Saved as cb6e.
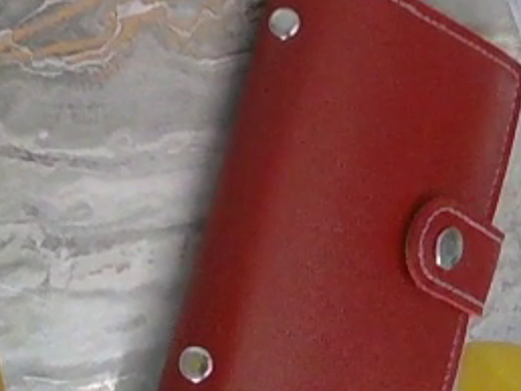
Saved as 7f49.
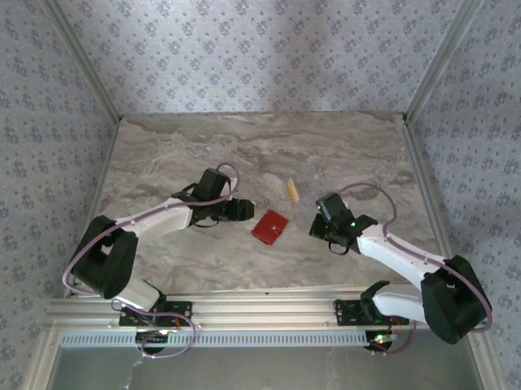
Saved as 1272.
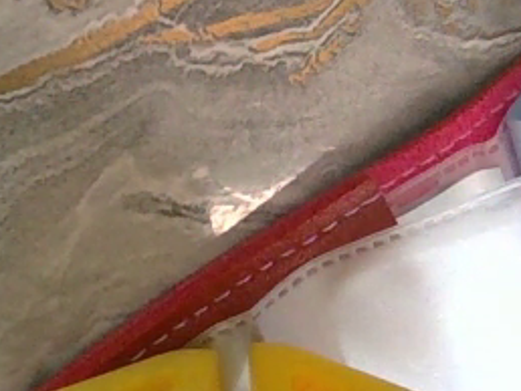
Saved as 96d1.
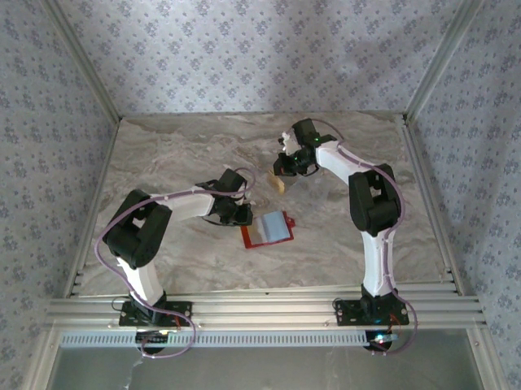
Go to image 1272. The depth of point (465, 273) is 104 millimeters.
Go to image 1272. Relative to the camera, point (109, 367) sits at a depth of 91 millimeters.
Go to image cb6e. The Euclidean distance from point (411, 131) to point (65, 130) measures 78 millimeters.
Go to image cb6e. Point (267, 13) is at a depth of 171 millimeters.
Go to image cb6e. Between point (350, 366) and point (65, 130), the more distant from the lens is point (350, 366).
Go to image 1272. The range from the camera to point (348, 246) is 98 millimeters.
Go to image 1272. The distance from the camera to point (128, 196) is 86 millimeters.
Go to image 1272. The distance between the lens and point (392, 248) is 100 millimeters.
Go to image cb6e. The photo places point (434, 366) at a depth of 199 millimeters.
